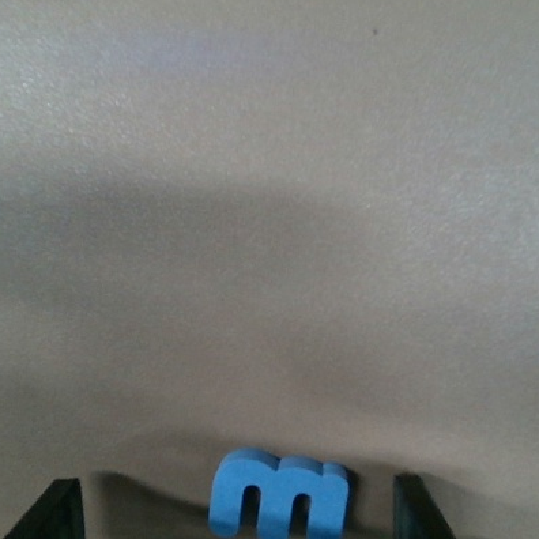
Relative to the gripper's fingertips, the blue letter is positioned 0.5 inches right, 0.5 inches up and 0.8 inches back.
